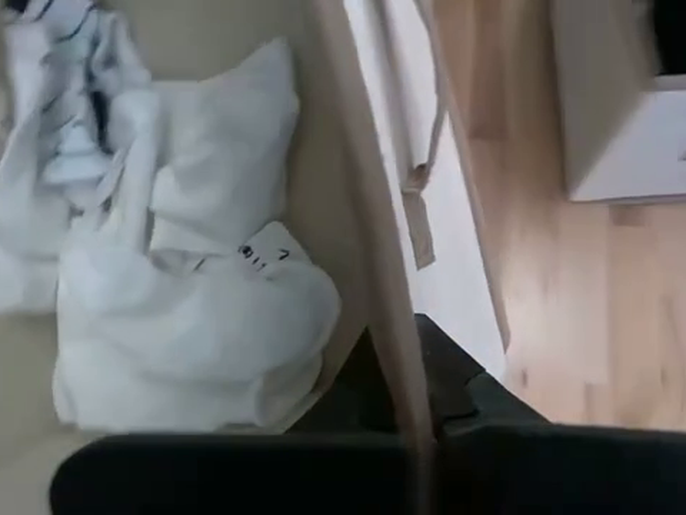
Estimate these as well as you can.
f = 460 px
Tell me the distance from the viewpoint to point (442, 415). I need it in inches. 2.6 in
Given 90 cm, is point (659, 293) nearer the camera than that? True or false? true
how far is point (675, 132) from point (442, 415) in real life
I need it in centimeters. 33.8 cm
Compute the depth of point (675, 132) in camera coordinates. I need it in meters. 0.310 m
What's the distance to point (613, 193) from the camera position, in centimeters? 42.0 cm
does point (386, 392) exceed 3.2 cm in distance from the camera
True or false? true
